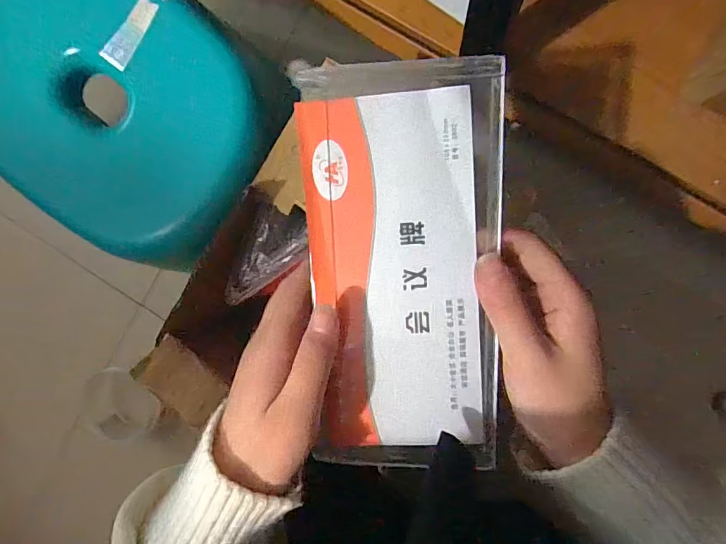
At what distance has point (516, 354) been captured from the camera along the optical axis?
0.723 ft

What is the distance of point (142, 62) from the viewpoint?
356 millimetres

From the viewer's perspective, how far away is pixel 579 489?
0.731 feet

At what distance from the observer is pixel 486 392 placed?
24.2cm

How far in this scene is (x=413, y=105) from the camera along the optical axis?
22.1 centimetres

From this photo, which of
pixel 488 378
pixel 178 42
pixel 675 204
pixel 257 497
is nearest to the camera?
pixel 257 497

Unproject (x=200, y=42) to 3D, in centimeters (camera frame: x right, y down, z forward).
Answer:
(-12.9, -18.2, 35.6)

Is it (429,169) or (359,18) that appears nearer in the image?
(429,169)

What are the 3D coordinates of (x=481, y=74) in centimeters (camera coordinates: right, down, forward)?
(5.7, -9.5, 21.5)

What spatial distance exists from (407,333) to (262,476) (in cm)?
10.0

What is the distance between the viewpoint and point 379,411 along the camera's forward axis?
0.826 feet

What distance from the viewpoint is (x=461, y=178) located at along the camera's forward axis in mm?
224

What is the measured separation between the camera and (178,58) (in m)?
0.360

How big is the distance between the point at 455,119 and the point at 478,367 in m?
0.129

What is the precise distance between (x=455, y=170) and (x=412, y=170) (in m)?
0.021

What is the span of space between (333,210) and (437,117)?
7.0 centimetres

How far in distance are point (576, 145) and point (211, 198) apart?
0.357 meters

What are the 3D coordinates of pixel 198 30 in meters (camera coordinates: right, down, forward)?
(-0.130, -0.190, 0.353)

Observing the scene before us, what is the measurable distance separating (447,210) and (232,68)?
0.799ft

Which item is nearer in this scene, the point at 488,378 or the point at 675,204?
the point at 488,378

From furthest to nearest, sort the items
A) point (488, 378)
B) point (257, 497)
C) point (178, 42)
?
point (178, 42), point (488, 378), point (257, 497)

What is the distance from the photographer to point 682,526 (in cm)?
21.9

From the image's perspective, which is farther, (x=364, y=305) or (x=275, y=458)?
(x=364, y=305)
